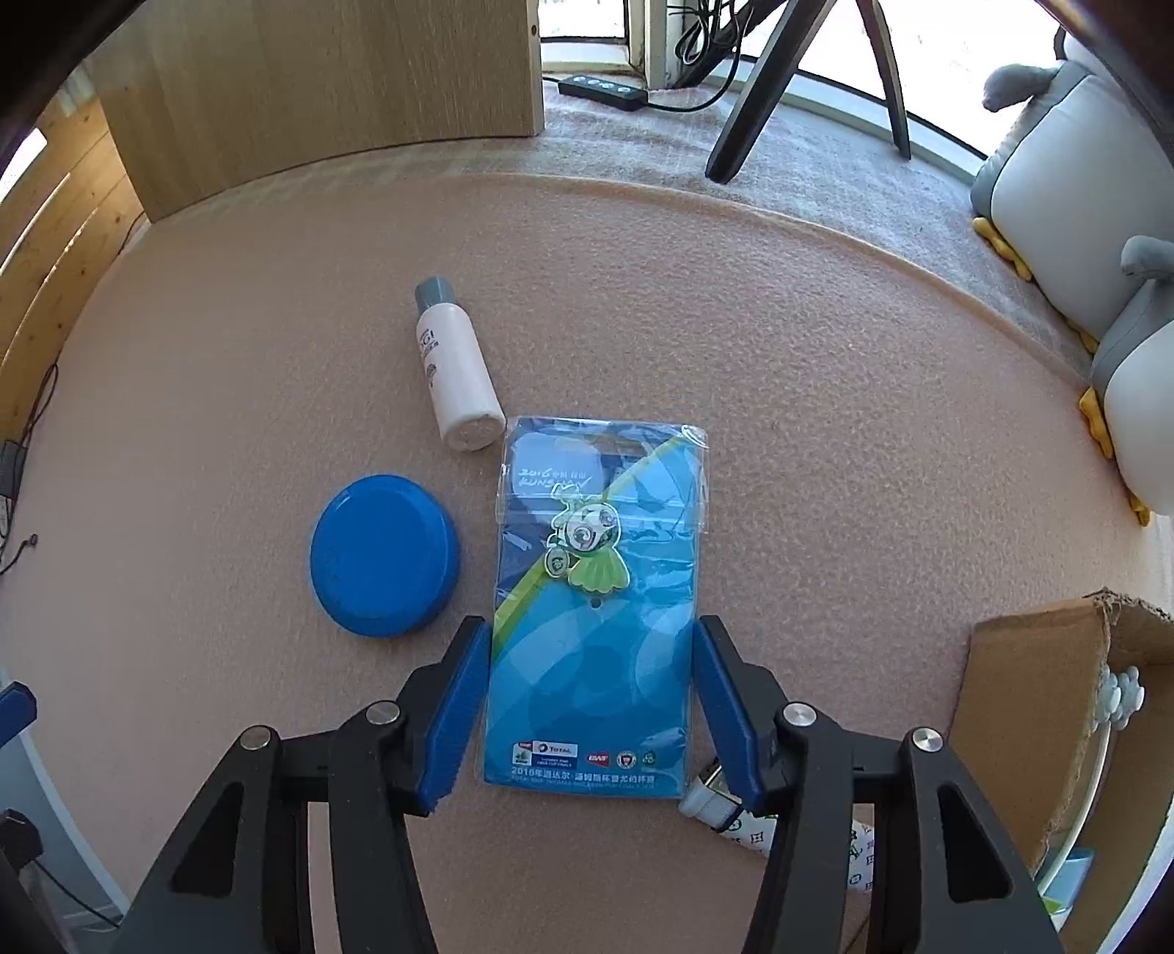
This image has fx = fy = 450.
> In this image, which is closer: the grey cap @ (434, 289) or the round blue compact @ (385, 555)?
The round blue compact
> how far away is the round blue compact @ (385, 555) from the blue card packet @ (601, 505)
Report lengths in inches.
About 2.5 in
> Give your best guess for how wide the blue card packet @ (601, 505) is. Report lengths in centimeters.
About 5.4 cm
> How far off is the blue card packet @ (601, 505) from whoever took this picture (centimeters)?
About 12.4 cm
